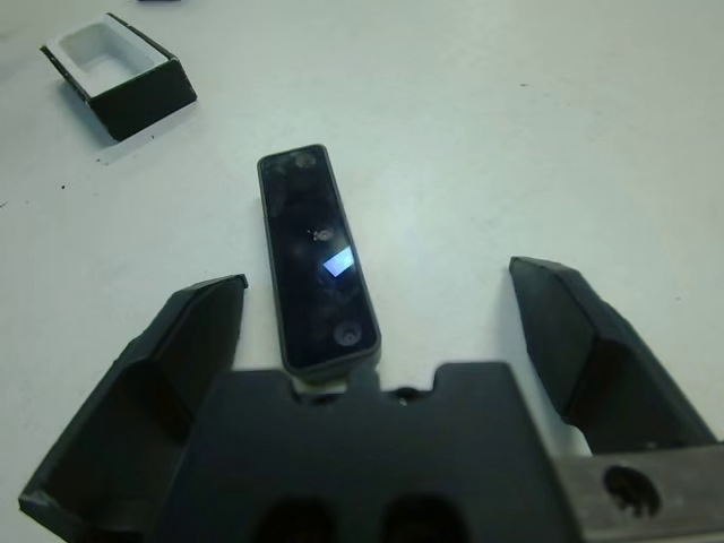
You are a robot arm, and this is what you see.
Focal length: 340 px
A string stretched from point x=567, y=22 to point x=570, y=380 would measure 223 mm.
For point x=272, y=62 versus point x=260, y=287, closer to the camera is point x=260, y=287.
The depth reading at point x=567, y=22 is 194 mm.
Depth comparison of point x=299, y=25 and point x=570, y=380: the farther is point x=299, y=25.
